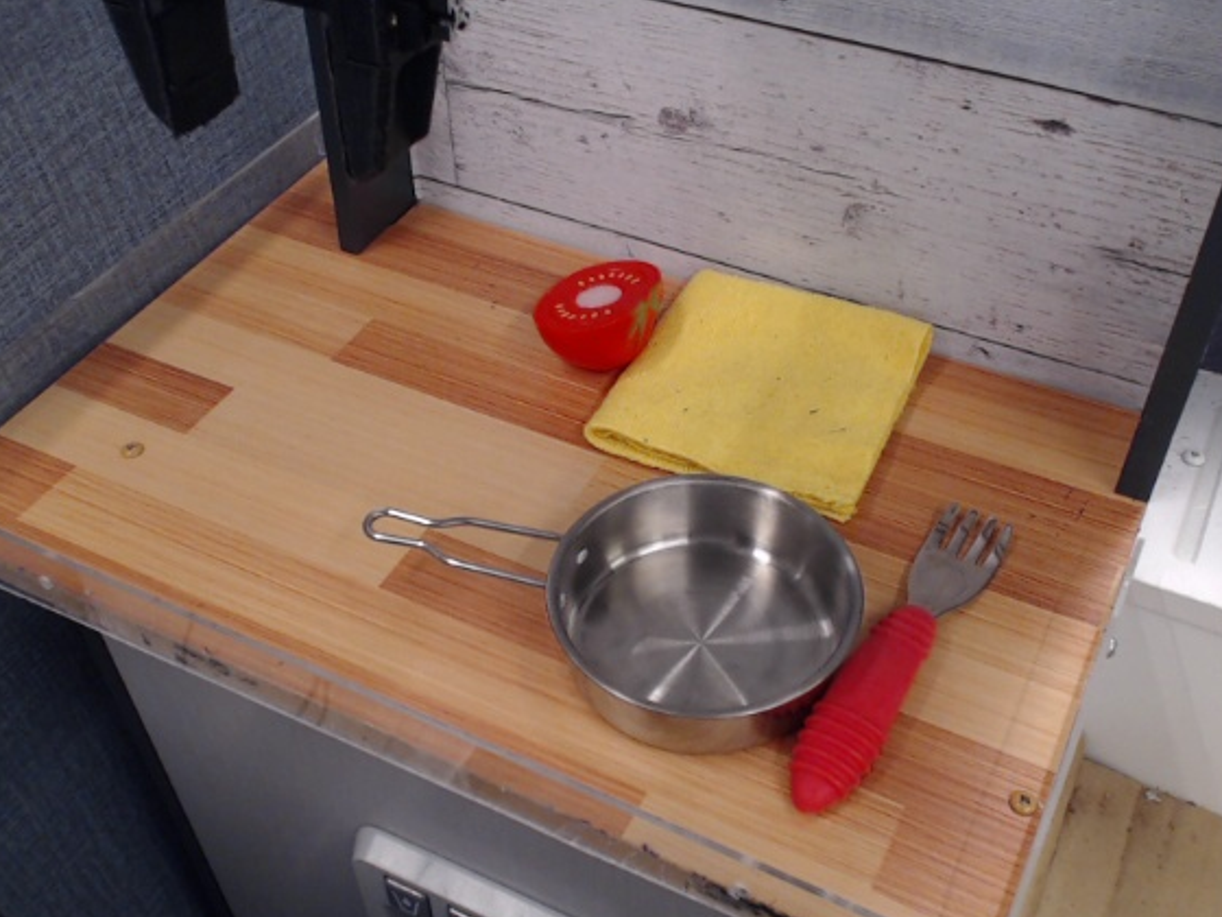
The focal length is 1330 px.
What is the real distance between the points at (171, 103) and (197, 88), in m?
0.01
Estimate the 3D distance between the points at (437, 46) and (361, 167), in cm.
3.4
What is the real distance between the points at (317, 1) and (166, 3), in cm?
4.3
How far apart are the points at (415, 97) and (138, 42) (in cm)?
6.6
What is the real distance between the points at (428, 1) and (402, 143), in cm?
4.7
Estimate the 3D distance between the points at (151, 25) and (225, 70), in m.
0.03
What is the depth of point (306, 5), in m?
0.30
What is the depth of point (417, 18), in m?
0.29
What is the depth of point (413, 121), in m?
0.33
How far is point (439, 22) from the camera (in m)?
0.29
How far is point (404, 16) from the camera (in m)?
0.29
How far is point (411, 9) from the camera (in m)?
0.29
